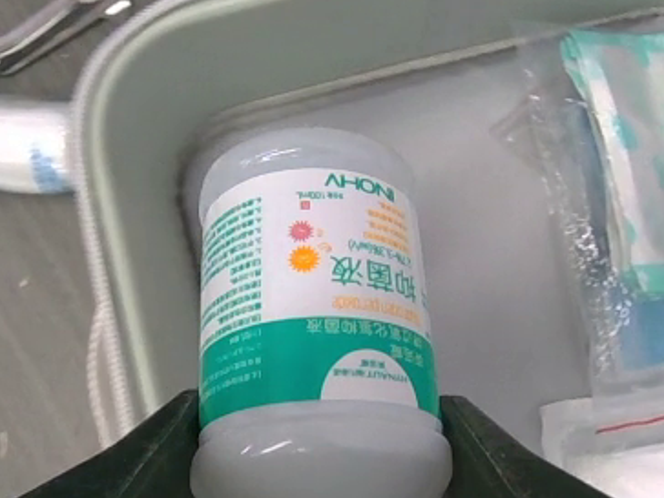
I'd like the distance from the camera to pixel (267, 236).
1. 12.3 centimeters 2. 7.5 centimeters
1
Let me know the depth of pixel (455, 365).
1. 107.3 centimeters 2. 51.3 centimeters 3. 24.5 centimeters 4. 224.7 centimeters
3
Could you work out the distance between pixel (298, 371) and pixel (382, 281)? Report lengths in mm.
22 millimeters
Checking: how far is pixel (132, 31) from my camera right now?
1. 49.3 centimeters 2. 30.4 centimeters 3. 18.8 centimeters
3
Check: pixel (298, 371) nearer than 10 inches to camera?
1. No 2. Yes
2
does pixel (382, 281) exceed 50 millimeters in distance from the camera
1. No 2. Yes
2
